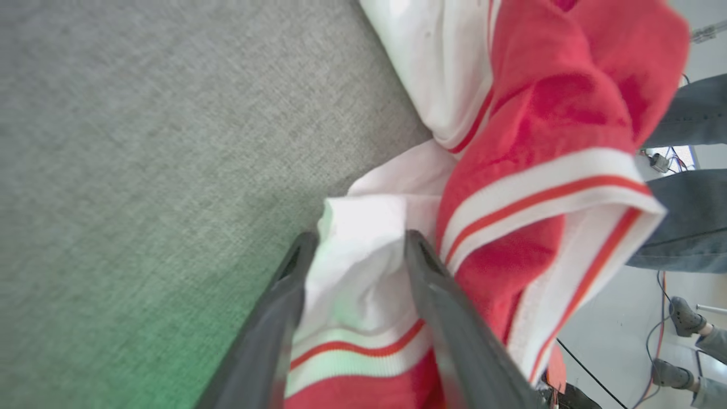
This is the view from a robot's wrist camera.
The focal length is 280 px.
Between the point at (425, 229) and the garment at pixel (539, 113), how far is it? It comes to 54 mm.
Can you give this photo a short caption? A gripper reaches for a crumpled striped cloth on a plain surface.
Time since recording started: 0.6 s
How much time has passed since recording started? 0.6 seconds have passed since recording started.
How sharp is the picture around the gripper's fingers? The fingers and the fabric between them look soft and blurry.
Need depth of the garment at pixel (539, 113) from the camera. About 79 mm from the camera.
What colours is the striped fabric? Red and white
